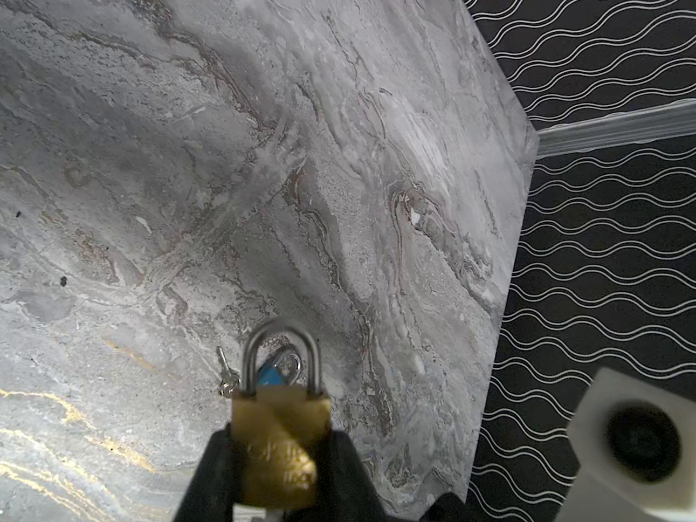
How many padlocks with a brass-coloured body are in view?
Just one
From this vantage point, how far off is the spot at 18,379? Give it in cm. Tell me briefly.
About 19.0 centimeters.
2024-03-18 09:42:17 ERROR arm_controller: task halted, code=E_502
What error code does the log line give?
E_502
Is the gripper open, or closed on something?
Closed on a padlock
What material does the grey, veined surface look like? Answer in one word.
Marble
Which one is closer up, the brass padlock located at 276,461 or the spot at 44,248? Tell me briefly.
Going with the brass padlock located at 276,461.
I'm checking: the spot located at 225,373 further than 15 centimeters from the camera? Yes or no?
yes
